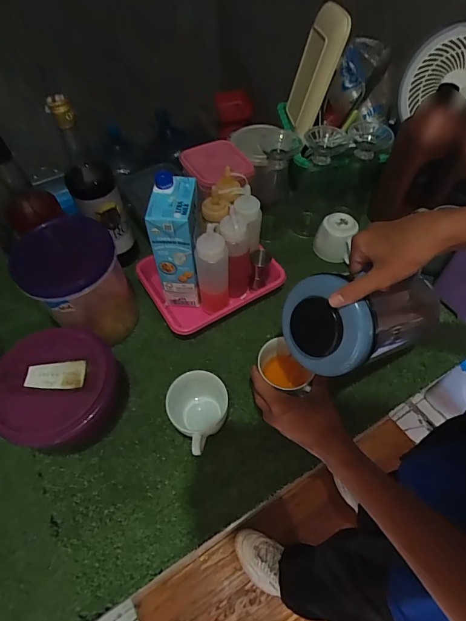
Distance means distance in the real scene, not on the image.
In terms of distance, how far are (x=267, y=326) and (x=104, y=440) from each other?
30.4cm

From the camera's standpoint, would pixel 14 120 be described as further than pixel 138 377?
Yes

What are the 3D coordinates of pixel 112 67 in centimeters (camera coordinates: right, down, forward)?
(-41.1, -83.1, 121.1)

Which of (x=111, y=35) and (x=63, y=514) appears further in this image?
(x=111, y=35)

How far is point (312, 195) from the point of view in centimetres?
75.7

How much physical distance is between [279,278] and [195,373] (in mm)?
237

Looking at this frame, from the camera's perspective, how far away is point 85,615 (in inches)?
15.25

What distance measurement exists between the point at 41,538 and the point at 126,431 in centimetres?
15.3

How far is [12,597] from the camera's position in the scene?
404 millimetres

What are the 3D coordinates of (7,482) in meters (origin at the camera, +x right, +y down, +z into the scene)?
(-0.302, 0.231, 0.475)

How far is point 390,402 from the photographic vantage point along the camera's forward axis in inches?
20.87

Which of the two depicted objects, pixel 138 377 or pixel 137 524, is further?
pixel 138 377

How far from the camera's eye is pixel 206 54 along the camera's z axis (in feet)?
3.808

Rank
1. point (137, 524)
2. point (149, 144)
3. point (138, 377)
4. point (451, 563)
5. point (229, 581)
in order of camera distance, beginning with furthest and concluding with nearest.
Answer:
point (149, 144)
point (229, 581)
point (138, 377)
point (137, 524)
point (451, 563)

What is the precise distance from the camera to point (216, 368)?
22.04 inches

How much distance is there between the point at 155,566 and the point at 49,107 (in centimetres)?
58.6

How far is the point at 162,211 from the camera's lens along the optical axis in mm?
466

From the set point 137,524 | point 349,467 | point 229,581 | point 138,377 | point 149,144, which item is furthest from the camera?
point 149,144

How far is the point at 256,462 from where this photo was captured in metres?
0.481

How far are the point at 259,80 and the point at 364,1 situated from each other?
493 millimetres

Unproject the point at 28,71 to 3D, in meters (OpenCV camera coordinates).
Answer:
(-0.685, -0.800, 1.187)

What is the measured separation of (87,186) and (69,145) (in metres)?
0.058

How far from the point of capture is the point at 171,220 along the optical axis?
46.3 cm
